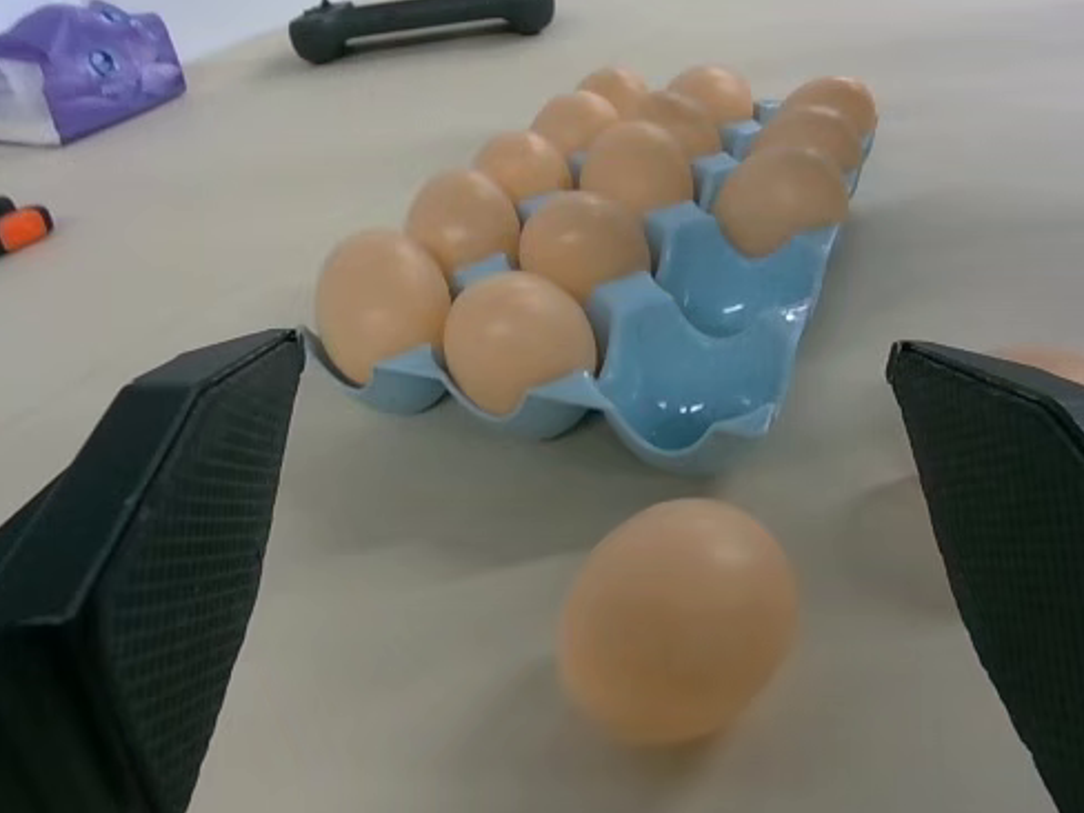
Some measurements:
- Is the breadth of the egg near (678, 627) smaller than 3 cm?
[A] Yes
[B] No
- B
- How far into the scene is the egg near (678, 627), counting from the camera?
[A] 28 cm
[B] 15 cm
- B
